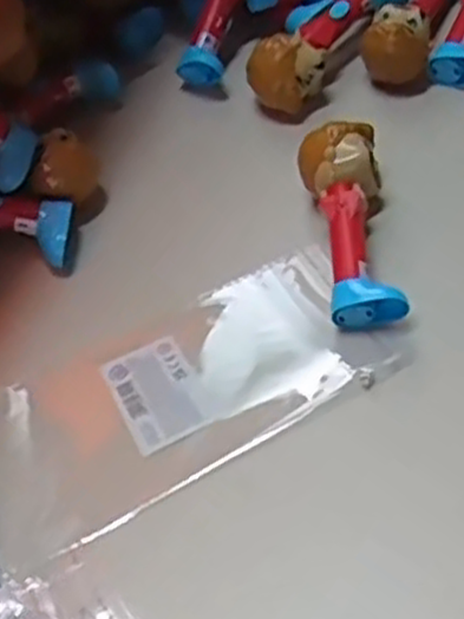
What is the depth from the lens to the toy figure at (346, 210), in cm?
44.9
